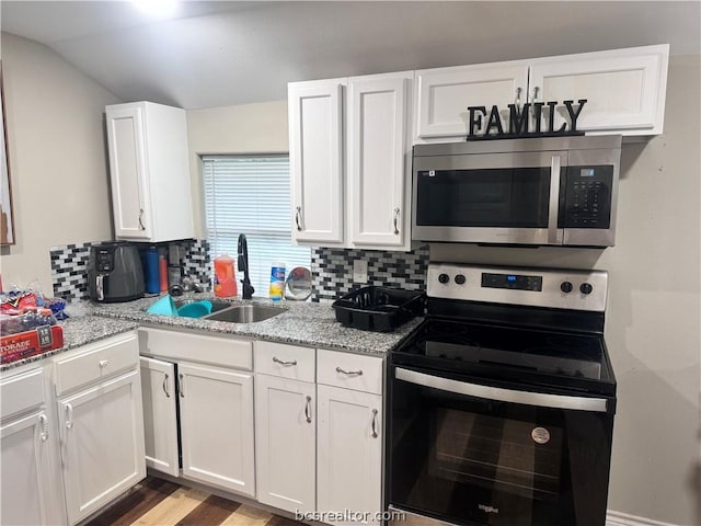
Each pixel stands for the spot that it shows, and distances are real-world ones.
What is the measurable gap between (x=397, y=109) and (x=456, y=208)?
0.53 metres

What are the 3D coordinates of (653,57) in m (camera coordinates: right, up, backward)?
(1.08, 0.73, -1.69)

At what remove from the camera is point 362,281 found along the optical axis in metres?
2.59

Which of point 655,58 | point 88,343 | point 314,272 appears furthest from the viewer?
point 314,272

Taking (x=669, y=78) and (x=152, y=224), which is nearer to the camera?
(x=669, y=78)

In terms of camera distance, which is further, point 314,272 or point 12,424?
point 314,272

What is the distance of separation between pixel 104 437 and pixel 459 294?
69.8 inches

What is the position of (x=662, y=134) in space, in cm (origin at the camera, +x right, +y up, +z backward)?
(124, 51, -188)

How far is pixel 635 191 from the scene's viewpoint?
2029 millimetres

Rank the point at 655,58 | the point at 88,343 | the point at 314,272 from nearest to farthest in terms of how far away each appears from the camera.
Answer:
the point at 655,58 < the point at 88,343 < the point at 314,272

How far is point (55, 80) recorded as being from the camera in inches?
103

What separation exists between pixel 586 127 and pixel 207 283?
2.32 meters

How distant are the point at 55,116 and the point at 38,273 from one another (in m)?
0.87

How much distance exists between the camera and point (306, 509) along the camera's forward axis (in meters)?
2.12

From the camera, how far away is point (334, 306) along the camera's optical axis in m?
2.22

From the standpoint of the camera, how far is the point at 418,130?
2049 millimetres

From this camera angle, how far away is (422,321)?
229cm

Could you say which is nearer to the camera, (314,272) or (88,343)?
(88,343)

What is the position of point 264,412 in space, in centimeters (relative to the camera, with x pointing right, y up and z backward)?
(-39, -69, -217)

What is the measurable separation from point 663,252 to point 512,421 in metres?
1.03

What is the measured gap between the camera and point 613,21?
1.81 meters

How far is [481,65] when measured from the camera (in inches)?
75.2

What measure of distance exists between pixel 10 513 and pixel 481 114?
94.8 inches
